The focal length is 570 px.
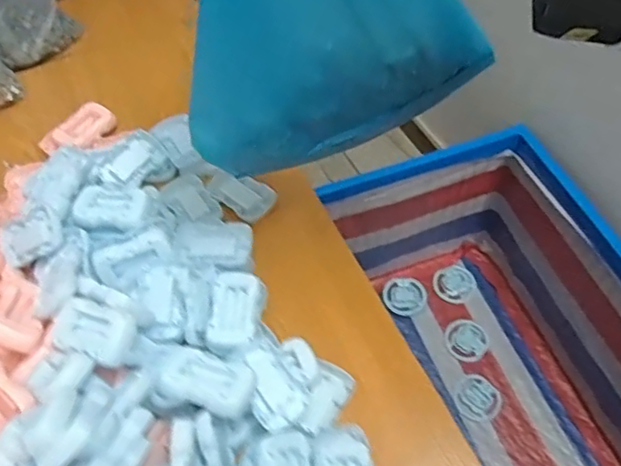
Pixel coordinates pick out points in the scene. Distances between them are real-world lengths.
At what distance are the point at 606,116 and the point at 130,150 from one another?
876 mm

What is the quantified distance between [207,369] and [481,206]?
40.86 inches

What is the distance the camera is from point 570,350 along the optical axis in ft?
4.252

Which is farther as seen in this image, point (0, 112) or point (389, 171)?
point (389, 171)

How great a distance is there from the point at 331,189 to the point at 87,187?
576mm

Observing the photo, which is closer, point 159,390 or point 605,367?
point 159,390

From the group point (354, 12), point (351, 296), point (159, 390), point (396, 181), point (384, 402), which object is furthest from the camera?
point (396, 181)

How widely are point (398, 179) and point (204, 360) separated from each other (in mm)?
786

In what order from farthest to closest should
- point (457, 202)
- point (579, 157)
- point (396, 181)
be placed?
point (457, 202) → point (396, 181) → point (579, 157)

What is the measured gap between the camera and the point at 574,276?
120.0cm

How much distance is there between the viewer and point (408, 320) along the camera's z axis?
145.0 centimetres

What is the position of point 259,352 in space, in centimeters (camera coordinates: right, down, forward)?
(-5.2, 12.1, 57.7)

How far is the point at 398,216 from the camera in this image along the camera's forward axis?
4.383ft

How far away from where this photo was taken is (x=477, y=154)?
4.128 ft

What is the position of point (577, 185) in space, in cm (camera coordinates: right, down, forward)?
(53.0, -9.5, 112.4)

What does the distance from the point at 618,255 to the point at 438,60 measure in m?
0.762

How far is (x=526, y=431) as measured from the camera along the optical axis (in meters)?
1.297

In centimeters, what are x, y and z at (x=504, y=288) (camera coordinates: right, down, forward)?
(51.3, 14.8, 150.0)

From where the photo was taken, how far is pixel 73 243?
643 mm

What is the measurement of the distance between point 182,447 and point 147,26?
0.838 m

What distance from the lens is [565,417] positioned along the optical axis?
4.312 feet

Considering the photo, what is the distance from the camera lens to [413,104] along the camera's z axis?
503 millimetres

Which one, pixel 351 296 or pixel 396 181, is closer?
pixel 351 296
